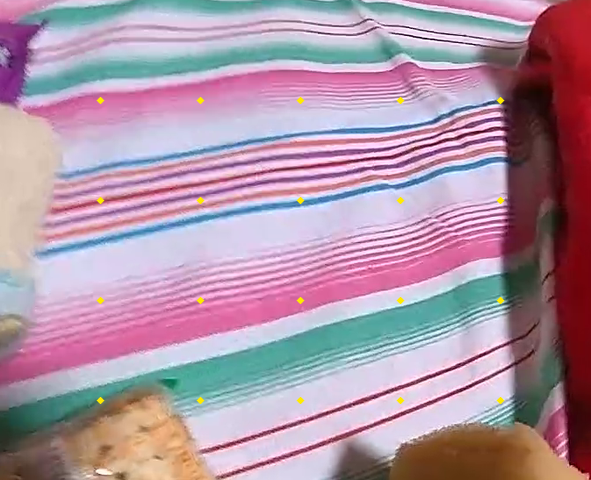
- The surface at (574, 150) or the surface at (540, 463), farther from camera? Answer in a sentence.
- For the surface at (574, 150) versus the surface at (540, 463), the deeper object is the surface at (574, 150).
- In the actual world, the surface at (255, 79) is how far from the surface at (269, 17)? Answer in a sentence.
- Measured point to point, the surface at (255, 79) and the surface at (269, 17) are 2.2 inches apart.
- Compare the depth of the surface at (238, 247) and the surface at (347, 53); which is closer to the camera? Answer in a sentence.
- Looking at the surface at (238, 247) and the surface at (347, 53), what sits nearer the lens is the surface at (238, 247).
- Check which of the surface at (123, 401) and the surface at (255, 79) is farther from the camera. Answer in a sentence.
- Comparing how far the surface at (123, 401) and the surface at (255, 79) are from the camera, the farther is the surface at (255, 79).
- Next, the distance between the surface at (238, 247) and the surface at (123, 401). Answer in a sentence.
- The surface at (123, 401) lies at a distance from the surface at (238, 247) of about 2.9 inches.
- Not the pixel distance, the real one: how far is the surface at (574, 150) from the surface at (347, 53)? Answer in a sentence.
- The direct distance between the surface at (574, 150) and the surface at (347, 53) works out to 4.5 inches.
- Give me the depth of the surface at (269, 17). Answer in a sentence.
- In this image, the depth of the surface at (269, 17) is roughly 10.0 inches.
